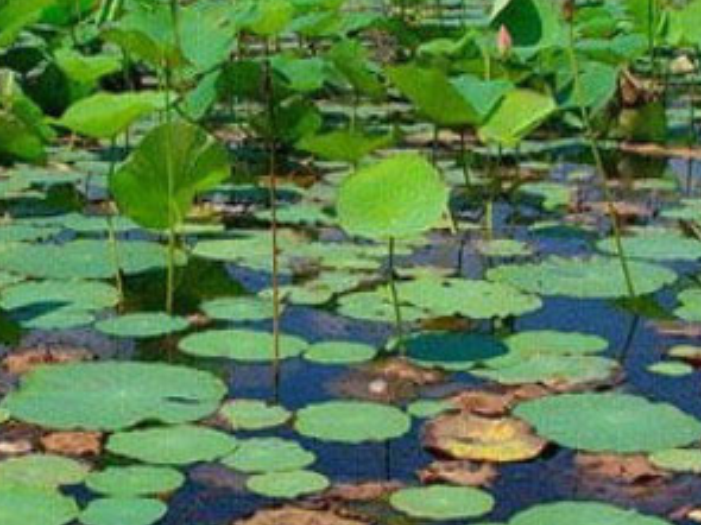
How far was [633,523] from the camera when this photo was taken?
1499 mm

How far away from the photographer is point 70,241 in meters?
2.64

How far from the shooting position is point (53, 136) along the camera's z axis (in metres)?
3.08

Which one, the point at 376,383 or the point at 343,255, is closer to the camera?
the point at 376,383

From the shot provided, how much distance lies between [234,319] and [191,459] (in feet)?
1.67

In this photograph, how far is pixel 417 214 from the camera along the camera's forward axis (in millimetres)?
2099

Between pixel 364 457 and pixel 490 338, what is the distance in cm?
43

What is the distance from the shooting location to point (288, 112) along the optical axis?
3115mm

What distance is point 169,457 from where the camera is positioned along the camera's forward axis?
1.69 meters

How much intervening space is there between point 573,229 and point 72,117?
32.5 inches

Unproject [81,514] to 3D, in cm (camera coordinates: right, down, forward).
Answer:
(-24, 23, 155)

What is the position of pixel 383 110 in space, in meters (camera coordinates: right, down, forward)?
(0.08, -0.37, 3.95)

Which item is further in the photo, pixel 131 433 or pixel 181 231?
pixel 181 231

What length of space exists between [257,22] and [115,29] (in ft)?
2.20

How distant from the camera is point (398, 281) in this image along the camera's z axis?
2336 mm

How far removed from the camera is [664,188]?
3062mm

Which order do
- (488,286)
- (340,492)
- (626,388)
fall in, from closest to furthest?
1. (340,492)
2. (626,388)
3. (488,286)

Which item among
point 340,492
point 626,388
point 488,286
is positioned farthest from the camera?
point 488,286

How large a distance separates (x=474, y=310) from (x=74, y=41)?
6.13 ft

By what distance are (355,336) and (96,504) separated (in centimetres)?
61

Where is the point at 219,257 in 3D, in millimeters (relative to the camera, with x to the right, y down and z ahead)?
(-193, -8, 2481)

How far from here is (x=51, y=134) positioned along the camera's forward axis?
9.98ft

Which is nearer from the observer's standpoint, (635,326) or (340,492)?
(340,492)
